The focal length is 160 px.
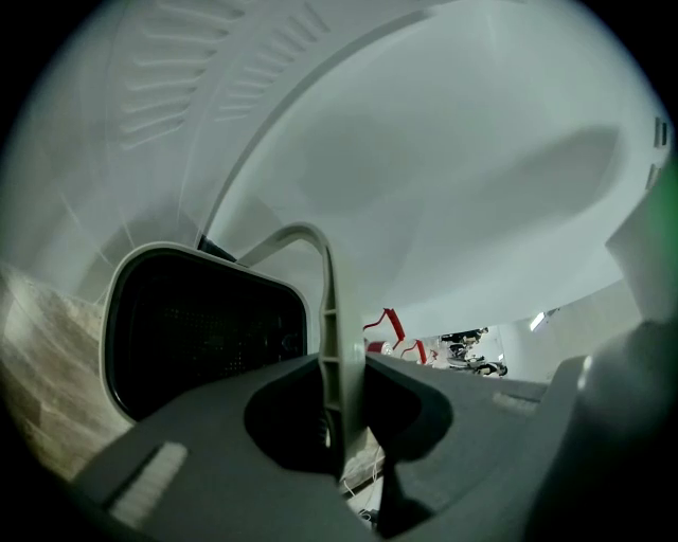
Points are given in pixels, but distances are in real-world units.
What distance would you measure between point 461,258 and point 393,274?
16.6 centimetres

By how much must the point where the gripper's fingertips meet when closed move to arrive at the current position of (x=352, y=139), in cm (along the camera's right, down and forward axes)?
(0.7, -23.4, 7.2)

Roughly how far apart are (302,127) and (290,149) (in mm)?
39

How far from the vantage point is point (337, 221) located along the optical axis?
0.30 meters

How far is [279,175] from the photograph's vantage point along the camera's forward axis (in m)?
0.24

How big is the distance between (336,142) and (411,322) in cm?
65.5

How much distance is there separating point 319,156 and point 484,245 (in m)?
0.36

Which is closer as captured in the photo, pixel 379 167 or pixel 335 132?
pixel 335 132

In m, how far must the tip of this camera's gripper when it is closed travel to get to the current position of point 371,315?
0.54

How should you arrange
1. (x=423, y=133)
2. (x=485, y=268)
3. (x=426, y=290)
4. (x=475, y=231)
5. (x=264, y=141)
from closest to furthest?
(x=423, y=133) < (x=264, y=141) < (x=475, y=231) < (x=485, y=268) < (x=426, y=290)

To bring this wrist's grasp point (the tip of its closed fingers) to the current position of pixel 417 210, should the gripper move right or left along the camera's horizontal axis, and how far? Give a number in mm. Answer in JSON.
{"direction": "right", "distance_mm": 123}

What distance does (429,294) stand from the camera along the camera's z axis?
439 millimetres

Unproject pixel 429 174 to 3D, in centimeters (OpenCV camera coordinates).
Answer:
(13.1, -14.5, 19.9)

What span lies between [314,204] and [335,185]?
0.06 m

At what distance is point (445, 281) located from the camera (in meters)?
0.38

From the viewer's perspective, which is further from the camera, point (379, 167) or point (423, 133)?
point (379, 167)

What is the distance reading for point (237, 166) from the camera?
0.21 m

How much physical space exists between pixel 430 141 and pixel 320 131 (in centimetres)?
15.0

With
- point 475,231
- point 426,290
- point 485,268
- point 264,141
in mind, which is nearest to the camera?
point 264,141

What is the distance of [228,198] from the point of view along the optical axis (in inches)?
11.04

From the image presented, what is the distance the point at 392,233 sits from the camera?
0.30 meters

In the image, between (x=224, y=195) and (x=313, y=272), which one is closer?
(x=224, y=195)

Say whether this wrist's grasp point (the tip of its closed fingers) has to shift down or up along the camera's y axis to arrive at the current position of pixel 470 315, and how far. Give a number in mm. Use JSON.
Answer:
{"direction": "down", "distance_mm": 122}

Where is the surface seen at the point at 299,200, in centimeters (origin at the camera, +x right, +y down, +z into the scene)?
(-7.7, -12.9, 27.3)

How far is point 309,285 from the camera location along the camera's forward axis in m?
0.51

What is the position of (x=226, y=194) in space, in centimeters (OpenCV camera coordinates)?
(-24.0, -16.1, 27.2)

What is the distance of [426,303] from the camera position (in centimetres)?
48.0
